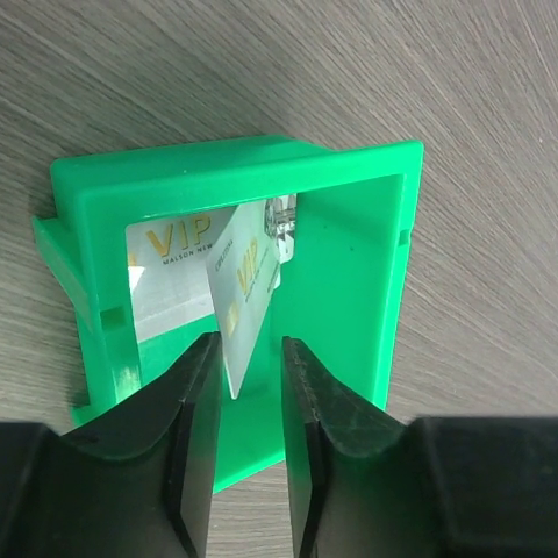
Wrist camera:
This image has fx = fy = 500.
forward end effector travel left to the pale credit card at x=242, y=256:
5 centimeters
